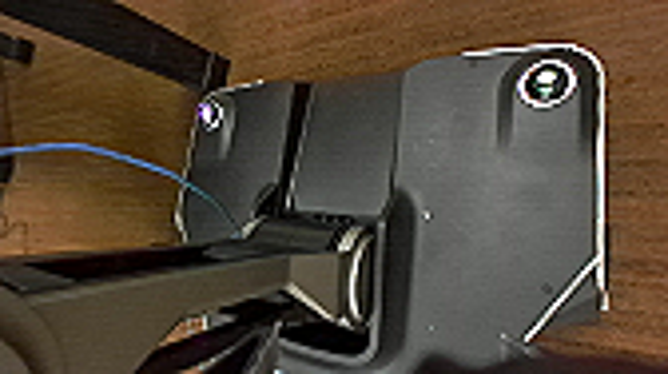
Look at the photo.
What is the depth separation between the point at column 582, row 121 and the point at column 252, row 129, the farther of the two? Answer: 23.2 centimetres
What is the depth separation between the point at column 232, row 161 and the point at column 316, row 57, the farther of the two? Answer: 18.0 centimetres
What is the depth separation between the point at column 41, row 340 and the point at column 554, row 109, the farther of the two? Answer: 25.8 centimetres
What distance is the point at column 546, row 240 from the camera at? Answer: 39.3 centimetres
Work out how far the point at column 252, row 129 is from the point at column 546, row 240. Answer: 46.9 centimetres
